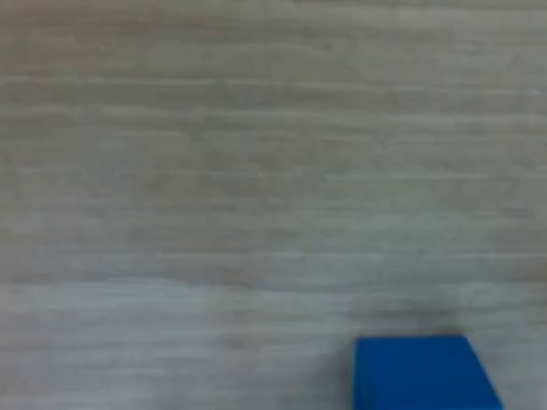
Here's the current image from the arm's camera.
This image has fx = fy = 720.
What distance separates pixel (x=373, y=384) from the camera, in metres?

0.151 metres

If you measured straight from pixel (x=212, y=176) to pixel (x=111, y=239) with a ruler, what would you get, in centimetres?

2.5 centimetres

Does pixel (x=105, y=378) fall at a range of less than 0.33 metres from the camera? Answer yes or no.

Yes

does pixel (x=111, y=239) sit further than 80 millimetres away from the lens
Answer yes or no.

Yes

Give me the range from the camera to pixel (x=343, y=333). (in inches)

6.5 inches

